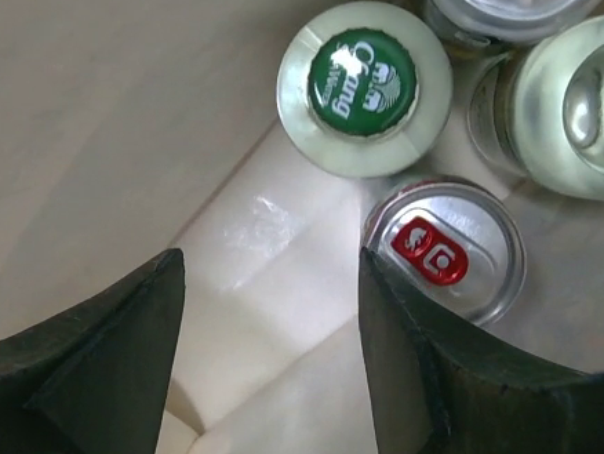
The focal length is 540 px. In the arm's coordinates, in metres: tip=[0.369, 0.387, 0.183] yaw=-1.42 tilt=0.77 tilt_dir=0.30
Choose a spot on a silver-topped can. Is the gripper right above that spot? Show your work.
Silver-topped can: at (440, 228)
Spot straight below the gripper: (324, 195)
Offset right in the image: about 0.049 m
Offset up in the image: about 0.005 m (measured parallel to the ground, though from here the point appears below the landing spot)
Image right, in the arm's axes = (cos(yaw), sin(yaw)) = (cos(-1.42), sin(-1.42)) = (0.150, -0.989)
Image up, in the arm's axes = (-sin(yaw), cos(yaw)) = (0.989, 0.150)
Move = offset right * image right + offset up * image up = 0.049 * (0.150, -0.989) + 0.005 * (0.989, 0.150) = (0.012, -0.048) m
Goal = tip + move = (0.369, 0.387) + (0.012, -0.048) = (0.381, 0.339) m
Length of the move = sqrt(0.012^2 + (-0.048)^2) = 0.049 m
Lined up (within 0.02 m)? 0.049 >= 0.02, so no
